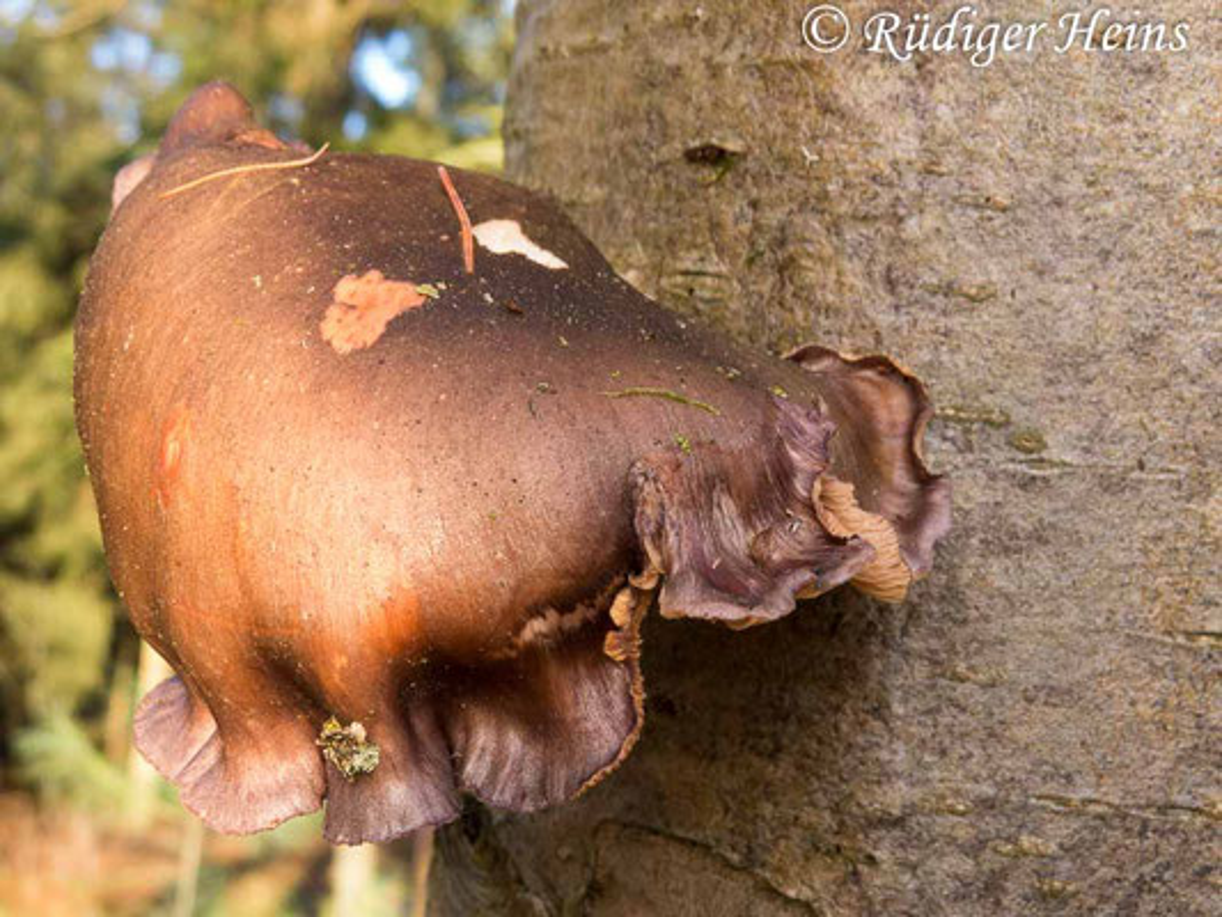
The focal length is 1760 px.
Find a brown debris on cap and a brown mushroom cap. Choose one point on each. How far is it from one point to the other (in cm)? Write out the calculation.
Brown debris on cap: at (365, 310), depth ≈ 18.7 cm
Brown mushroom cap: at (434, 477), depth ≈ 17.6 cm
Offset in the image plane ≈ 1.9 cm
Depth offset = 18.7 − 17.6 = 1.1 cm
Distance = √(offset in the image plane² + depth offset²) = √(1.9² + 1.1²) = 2.2 cm
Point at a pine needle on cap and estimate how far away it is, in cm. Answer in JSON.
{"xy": [248, 168], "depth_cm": 20.9}
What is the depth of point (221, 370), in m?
0.187
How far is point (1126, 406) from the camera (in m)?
0.198
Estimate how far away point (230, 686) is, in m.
0.191
